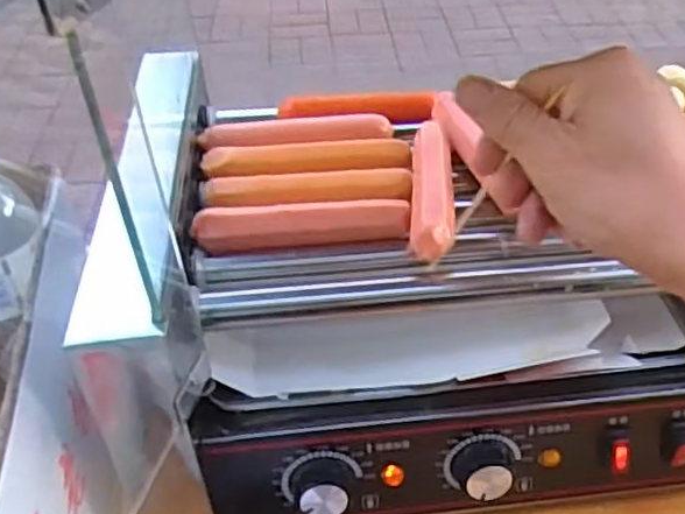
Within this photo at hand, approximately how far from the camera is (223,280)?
0.467 metres

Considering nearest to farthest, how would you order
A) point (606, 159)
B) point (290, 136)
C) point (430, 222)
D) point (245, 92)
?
point (606, 159), point (430, 222), point (290, 136), point (245, 92)

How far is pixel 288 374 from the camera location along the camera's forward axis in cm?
49.7

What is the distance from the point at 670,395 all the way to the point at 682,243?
0.229m

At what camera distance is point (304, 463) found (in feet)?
1.562

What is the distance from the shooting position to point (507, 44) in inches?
97.18

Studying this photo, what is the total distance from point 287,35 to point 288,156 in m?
2.150

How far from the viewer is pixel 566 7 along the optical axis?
2.627 metres

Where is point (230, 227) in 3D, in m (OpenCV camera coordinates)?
(-0.070, -0.018, 0.472)

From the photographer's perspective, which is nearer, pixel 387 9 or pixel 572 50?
pixel 572 50

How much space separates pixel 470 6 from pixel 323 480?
2.498 metres

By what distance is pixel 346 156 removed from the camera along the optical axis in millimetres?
525

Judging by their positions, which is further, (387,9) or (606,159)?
(387,9)

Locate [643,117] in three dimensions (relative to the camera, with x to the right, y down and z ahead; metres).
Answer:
(0.126, -0.059, 0.303)

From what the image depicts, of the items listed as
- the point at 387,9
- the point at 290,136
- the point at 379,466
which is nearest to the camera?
the point at 379,466

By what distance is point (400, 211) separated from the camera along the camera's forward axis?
1.564 feet

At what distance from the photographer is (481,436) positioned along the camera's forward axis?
48.0cm

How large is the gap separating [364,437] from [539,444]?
0.391 feet

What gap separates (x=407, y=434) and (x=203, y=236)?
0.594ft

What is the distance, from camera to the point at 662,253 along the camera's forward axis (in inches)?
11.26

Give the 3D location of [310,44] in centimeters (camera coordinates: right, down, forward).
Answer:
(-10.5, -70.6, 250.7)

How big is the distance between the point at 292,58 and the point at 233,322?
2.104 metres
